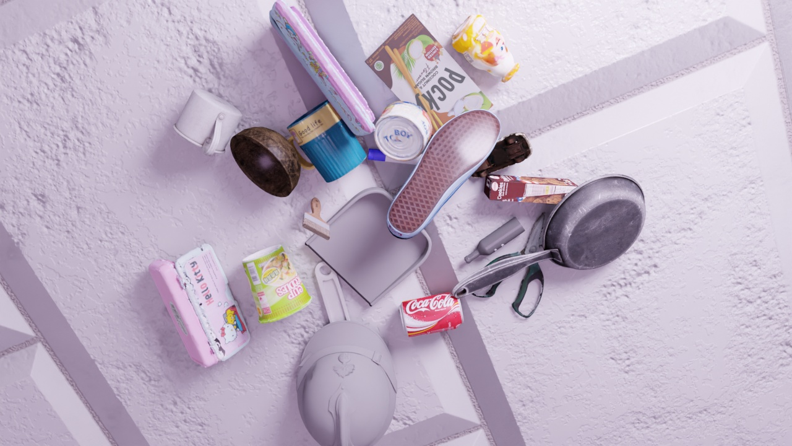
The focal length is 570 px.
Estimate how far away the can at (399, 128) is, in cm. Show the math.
Edge pixels: (403, 101), (403, 162)
Actual size ≈ 9.5 cm
Size in the image = 162 - 101 = 61 px
Distance = focal length · actual size / size in the image = 570 · 9.5 / 61 = 88.8 cm
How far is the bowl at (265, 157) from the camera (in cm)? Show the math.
Edge pixels: (237, 132), (293, 189)
Actual size ≈ 12.5 cm
Size in the image = √((293 - 237)² + (189 - 132)²) = 80 px
Distance = focal length · actual size / size in the image = 570 · 12.5 / 80 = 89.1 cm
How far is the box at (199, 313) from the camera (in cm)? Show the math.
Edge pixels: (181, 256), (227, 360)
Actual size ≈ 19.6 cm
Size in the image = √((227 - 181)² + (360 - 256)²) = 114 px
Distance = focal length · actual size / size in the image = 570 · 19.6 / 114 = 98.0 cm
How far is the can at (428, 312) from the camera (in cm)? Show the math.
Edge pixels: (402, 319), (462, 308)
Actual size ≈ 10.6 cm
Size in the image = √((462 - 402)² + (319 - 308)²) = 61 px
Distance = focal length · actual size / size in the image = 570 · 10.6 / 61 = 99.0 cm
